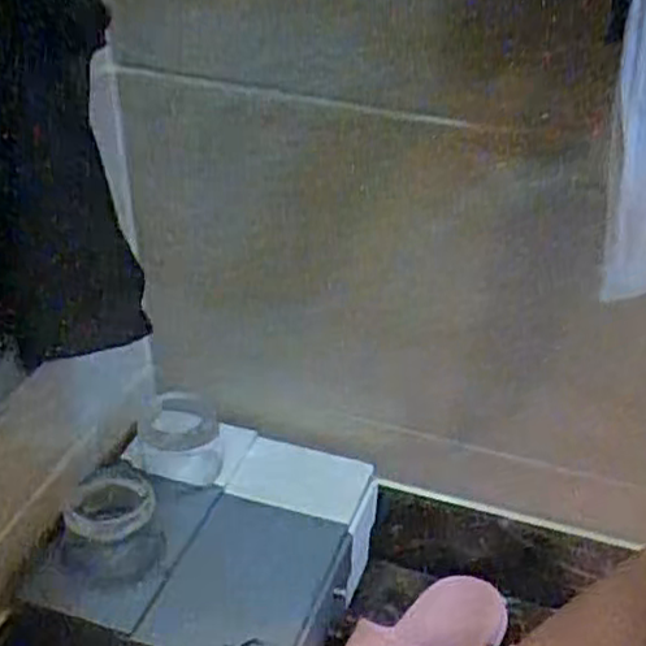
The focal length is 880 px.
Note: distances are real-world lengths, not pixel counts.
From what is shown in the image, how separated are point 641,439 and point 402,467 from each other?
214 mm

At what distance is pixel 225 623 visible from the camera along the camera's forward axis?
26.57 inches

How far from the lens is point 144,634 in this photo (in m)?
0.66

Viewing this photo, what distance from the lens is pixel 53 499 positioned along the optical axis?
2.209 feet

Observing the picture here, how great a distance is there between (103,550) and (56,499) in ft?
0.17

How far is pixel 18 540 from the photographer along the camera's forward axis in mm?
645

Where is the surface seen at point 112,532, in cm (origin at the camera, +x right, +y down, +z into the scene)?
(-16.4, 16.4, 68.1)

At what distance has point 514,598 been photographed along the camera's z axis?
82.5cm

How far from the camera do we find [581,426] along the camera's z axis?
736mm

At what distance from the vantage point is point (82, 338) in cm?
60.3

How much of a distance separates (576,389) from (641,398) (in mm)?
58

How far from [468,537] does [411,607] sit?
0.278ft

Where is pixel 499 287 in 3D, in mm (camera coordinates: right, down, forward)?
(137, -27, 677)

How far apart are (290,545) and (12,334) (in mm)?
294

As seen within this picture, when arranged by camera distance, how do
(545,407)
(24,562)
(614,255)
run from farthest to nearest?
(545,407)
(24,562)
(614,255)

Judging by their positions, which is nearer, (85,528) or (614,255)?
(614,255)

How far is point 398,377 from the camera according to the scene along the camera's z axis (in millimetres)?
751

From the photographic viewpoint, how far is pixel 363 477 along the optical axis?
801 mm

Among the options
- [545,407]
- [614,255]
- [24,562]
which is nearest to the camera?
[614,255]

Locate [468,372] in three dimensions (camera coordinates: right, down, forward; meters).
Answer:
(0.123, 0.042, 0.739)

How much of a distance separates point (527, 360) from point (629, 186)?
0.24 m

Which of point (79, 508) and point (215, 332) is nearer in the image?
point (79, 508)
